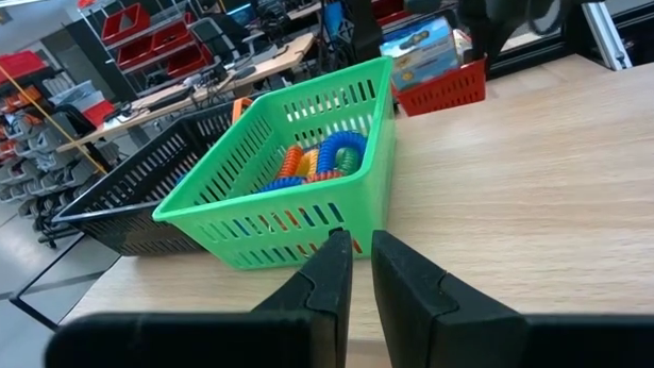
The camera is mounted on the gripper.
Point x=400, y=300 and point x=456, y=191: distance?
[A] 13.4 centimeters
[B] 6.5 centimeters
A
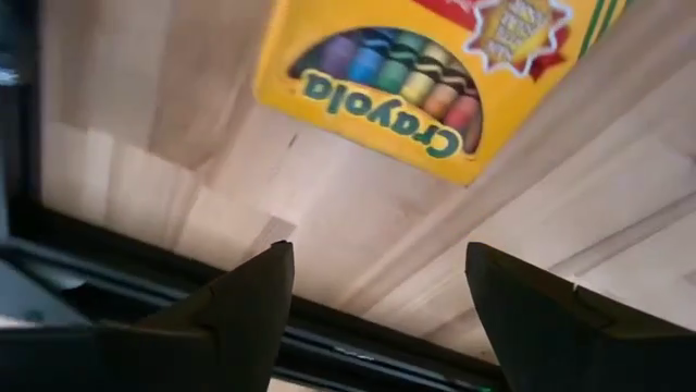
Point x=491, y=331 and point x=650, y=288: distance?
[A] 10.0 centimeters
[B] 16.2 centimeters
B
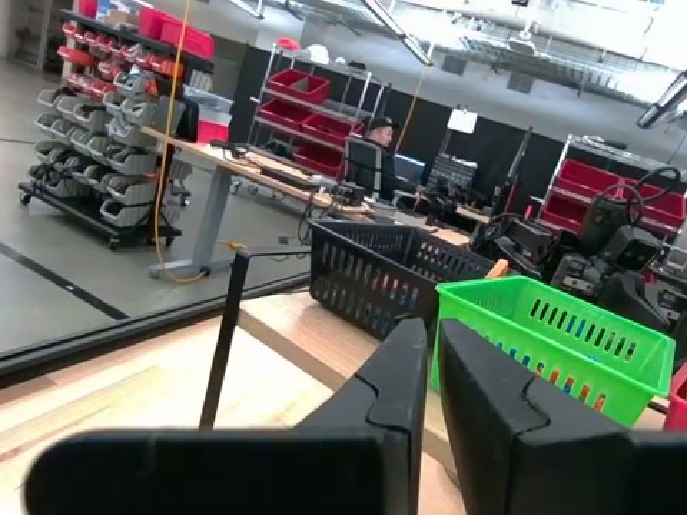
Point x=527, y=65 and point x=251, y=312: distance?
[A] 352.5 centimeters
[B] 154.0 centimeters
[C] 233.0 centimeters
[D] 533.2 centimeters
D
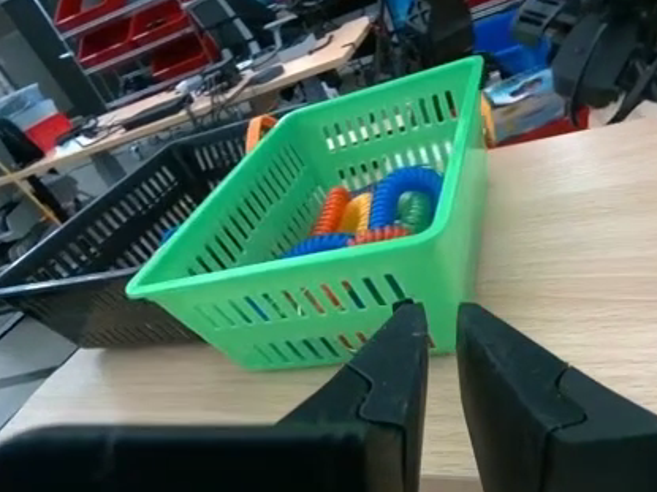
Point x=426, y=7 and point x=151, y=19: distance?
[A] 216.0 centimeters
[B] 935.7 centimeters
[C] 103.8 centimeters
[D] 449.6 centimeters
D
